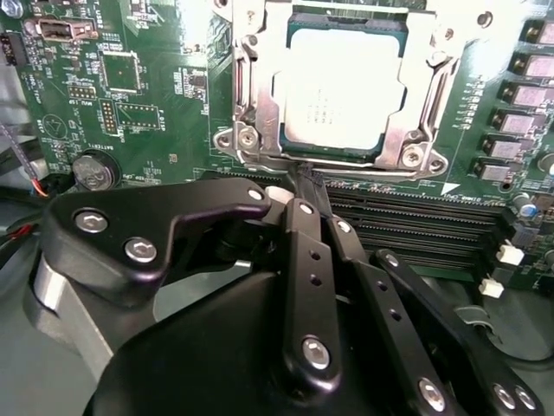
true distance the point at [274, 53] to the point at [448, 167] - 0.088 meters.
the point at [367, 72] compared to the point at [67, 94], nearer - The point at [367, 72].
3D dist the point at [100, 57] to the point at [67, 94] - 0.027 meters.
